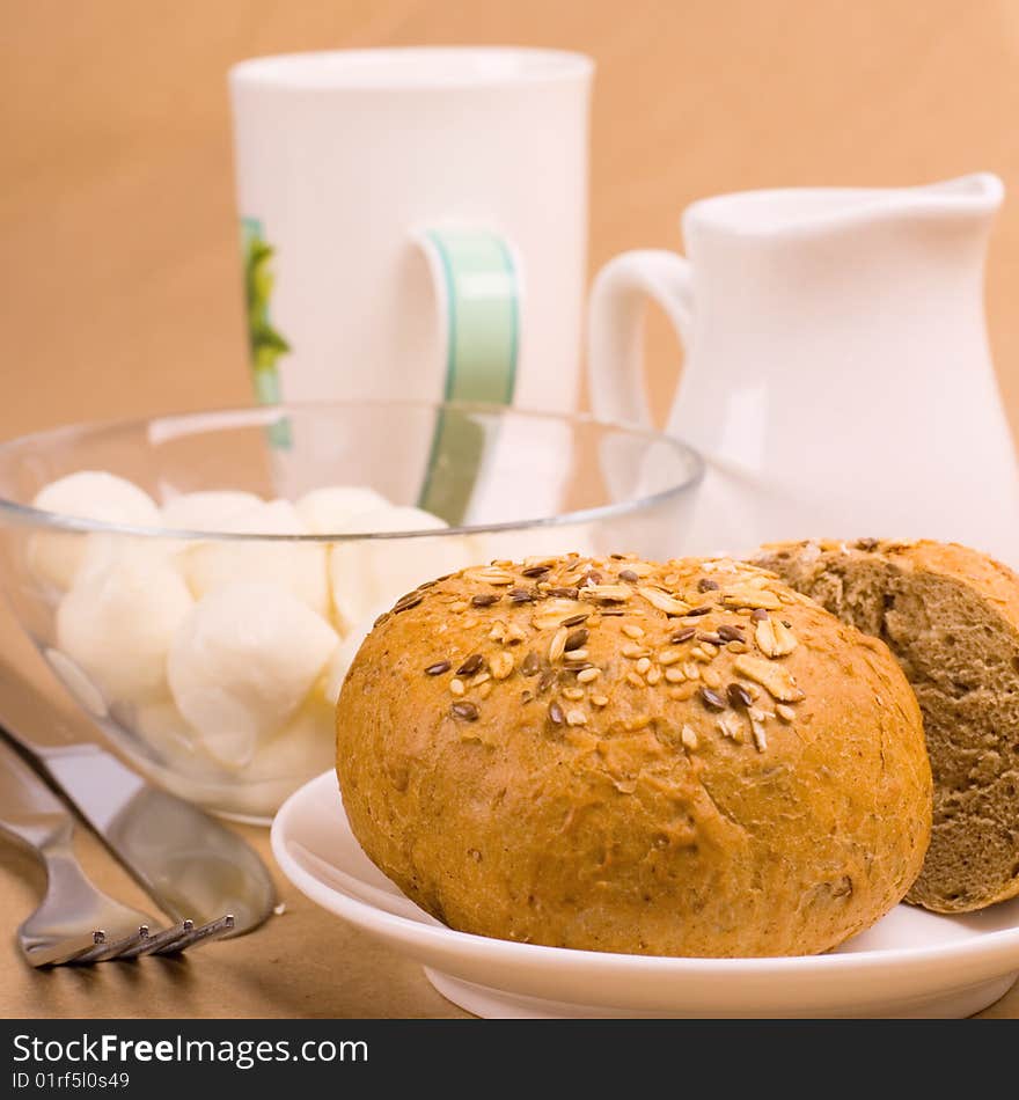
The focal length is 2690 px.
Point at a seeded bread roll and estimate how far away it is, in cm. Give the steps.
Position in the image: (633, 759)
Edge pixels: (337, 721), (930, 800)
Span in pixels = √((930 - 337)² + (800 - 721)²) = 598 px
Physical span ≈ 9.4 cm
Depth = focal length · physical span / span in pixels = 2690 · 9.4 / 598 = 42.3 cm
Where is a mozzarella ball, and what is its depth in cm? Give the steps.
Position in the image: (247, 665)
Edge pixels: (205, 748), (284, 591)
Span in pixels = √((284 - 205)² + (748 - 591)²) = 176 px
Physical span ≈ 3.2 cm
Depth = focal length · physical span / span in pixels = 2690 · 3.2 / 176 = 48.9 cm
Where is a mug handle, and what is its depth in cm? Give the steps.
Position in the image: (469, 353)
Edge pixels: (453, 525), (481, 228)
Span in pixels = √((481 - 453)² + (525 - 228)²) = 298 px
Physical span ≈ 6.7 cm
Depth = focal length · physical span / span in pixels = 2690 · 6.7 / 298 = 60.5 cm
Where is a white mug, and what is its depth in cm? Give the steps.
Position in the image: (413, 221)
Edge pixels: (337, 51), (500, 402)
Span in pixels = √((500 - 337)² + (402 - 51)²) = 387 px
Physical span ≈ 9.1 cm
Depth = focal length · physical span / span in pixels = 2690 · 9.1 / 387 = 63.3 cm
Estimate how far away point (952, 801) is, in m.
0.456
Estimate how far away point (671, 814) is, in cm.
41.3
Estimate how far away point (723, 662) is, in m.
0.425
